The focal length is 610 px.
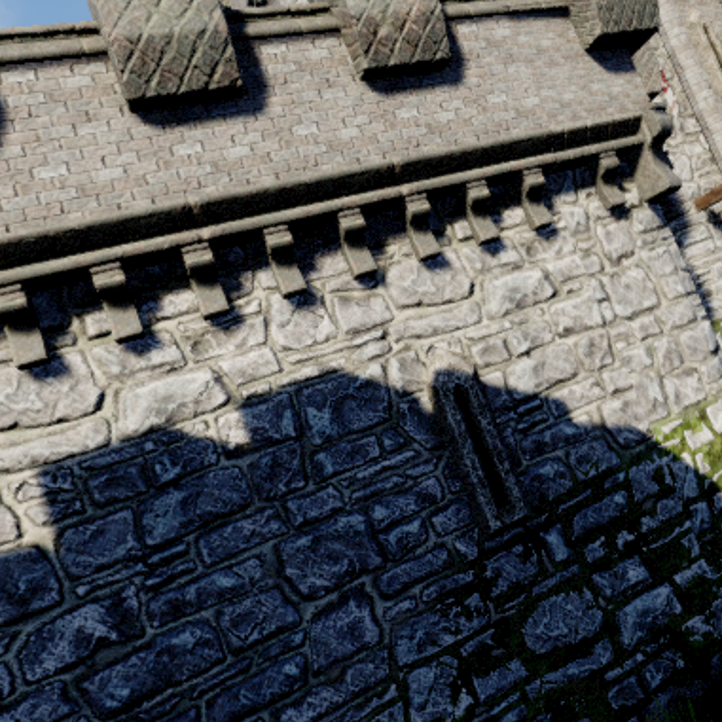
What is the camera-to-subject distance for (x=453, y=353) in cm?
839

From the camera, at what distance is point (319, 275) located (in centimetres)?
822

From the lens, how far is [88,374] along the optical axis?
7.36m

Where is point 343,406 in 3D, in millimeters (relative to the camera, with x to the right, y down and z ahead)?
(-188, 587, 7933)

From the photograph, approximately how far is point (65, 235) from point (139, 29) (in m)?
2.53

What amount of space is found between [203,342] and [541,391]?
15.3 ft

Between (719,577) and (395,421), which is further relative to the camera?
(719,577)

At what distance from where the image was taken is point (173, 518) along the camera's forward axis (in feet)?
23.8

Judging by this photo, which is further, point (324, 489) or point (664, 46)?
point (664, 46)

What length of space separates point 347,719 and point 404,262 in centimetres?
578

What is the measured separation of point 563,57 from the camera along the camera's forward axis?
9.41m

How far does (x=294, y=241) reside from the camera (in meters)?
8.24

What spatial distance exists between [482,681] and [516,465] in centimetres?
276

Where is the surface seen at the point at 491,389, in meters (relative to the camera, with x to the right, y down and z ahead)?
(1.88, 0.40, 8.45)

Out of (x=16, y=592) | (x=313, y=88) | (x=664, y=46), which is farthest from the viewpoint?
(x=664, y=46)

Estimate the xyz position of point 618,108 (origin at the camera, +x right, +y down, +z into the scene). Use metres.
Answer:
(4.25, -4.15, 9.50)

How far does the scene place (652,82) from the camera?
1216cm

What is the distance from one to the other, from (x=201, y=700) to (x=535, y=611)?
165 inches

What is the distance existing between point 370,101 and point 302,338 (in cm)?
343

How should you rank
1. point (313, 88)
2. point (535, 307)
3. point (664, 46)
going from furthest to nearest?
point (664, 46), point (535, 307), point (313, 88)

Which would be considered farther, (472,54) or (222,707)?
(472,54)

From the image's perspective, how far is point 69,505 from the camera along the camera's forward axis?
7048 millimetres

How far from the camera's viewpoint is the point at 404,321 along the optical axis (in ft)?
27.4
